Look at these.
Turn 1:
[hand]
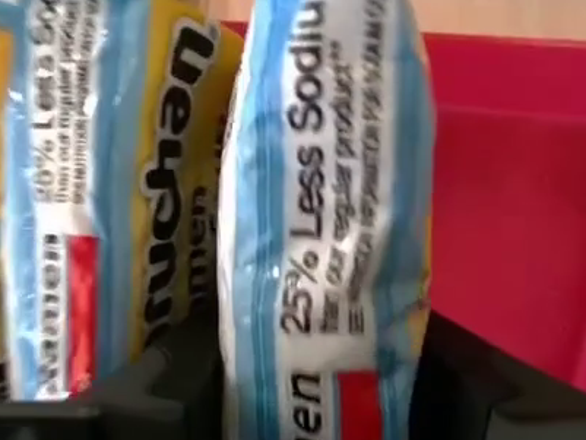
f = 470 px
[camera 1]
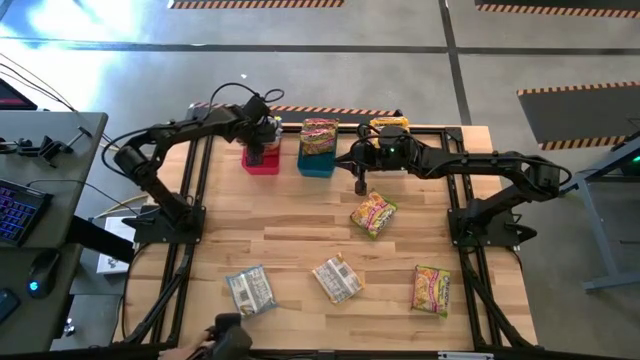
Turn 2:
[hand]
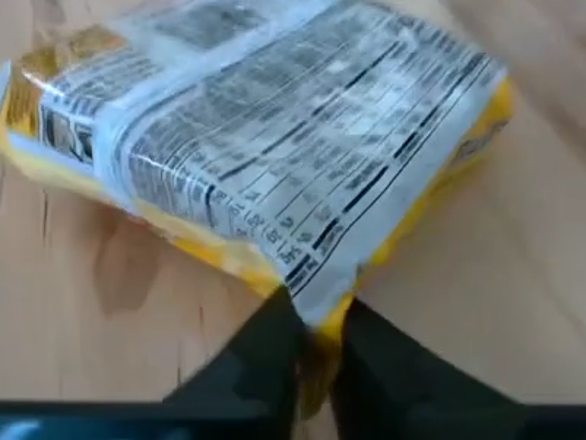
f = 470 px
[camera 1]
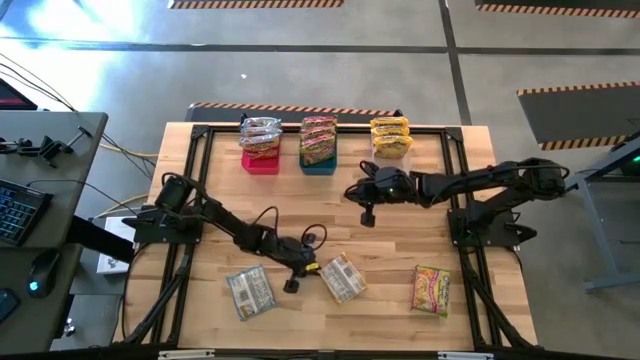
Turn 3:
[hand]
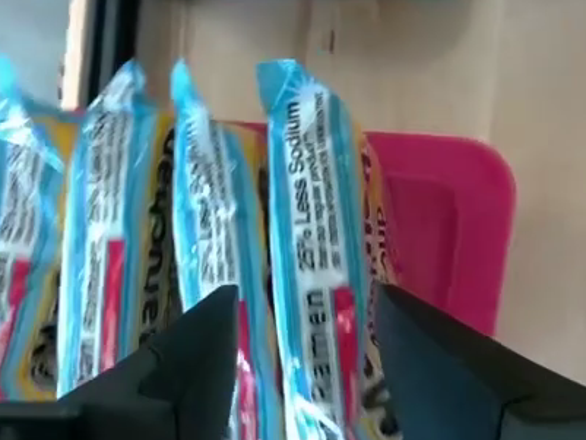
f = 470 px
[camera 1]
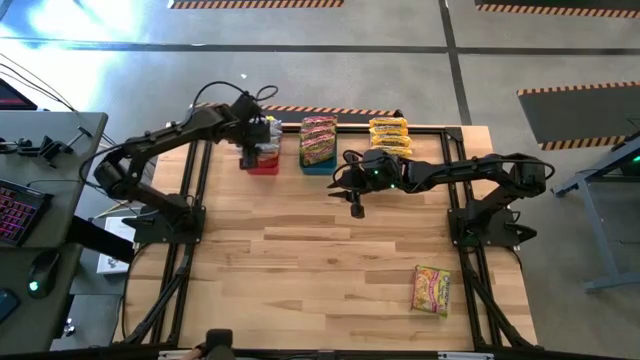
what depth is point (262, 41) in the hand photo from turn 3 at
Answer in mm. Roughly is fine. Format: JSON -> {"result_mm": 237}
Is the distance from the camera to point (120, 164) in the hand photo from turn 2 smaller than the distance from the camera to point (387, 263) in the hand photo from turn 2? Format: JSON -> {"result": true}
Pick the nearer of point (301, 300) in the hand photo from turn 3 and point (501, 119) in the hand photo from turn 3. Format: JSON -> {"result": "point (301, 300) in the hand photo from turn 3"}
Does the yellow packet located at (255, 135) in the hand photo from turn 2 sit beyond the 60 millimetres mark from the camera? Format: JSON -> {"result": true}
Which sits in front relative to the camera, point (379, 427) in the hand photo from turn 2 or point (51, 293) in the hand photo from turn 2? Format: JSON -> {"result": "point (379, 427) in the hand photo from turn 2"}
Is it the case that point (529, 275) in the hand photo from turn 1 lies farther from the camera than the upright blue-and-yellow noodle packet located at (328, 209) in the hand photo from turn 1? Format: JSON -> {"result": true}
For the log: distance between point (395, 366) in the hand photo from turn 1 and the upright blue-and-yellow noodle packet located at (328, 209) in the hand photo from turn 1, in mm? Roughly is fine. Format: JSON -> {"result_mm": 23}
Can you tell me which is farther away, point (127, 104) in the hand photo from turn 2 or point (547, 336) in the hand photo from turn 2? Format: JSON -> {"result": "point (547, 336) in the hand photo from turn 2"}
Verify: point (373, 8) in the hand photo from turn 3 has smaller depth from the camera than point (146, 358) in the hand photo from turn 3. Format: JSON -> {"result": false}
